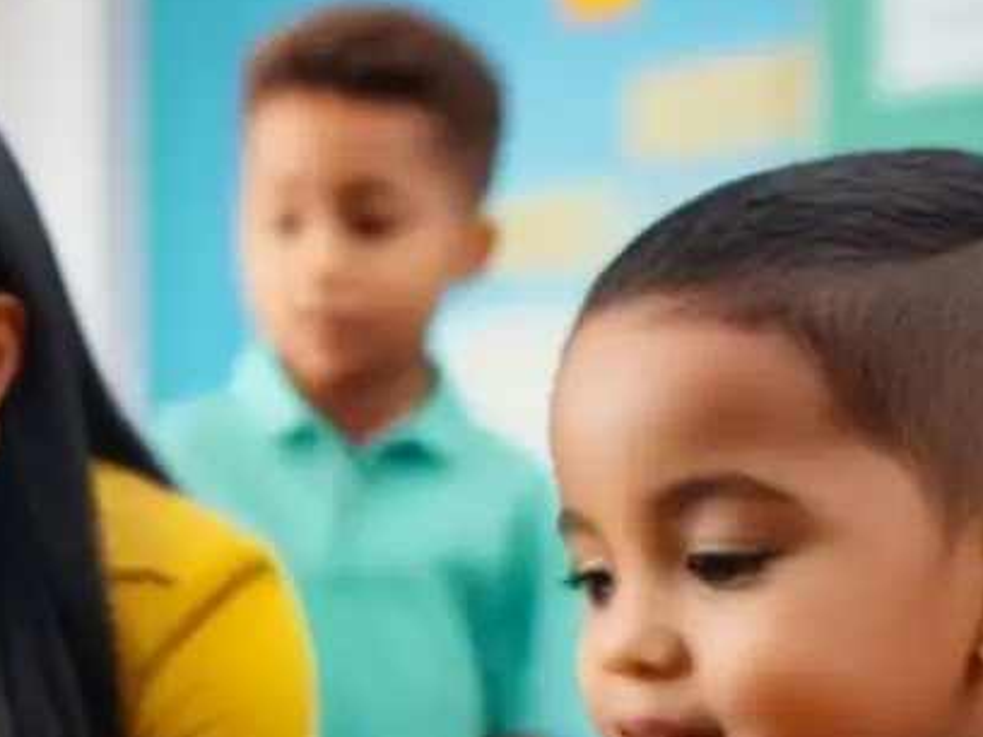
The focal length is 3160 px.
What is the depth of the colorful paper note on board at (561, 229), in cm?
278.3
